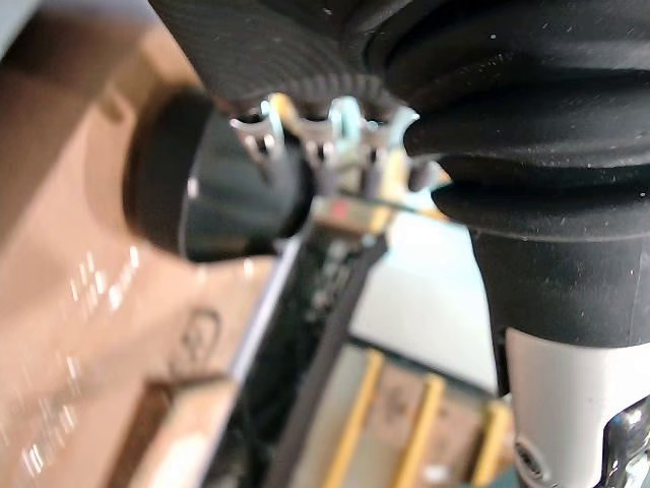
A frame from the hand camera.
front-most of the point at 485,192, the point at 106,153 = The point at 485,192
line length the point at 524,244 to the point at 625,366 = 0.04 m
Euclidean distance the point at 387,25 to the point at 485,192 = 0.04 m
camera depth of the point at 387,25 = 0.06 m
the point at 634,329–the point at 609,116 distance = 0.04 m
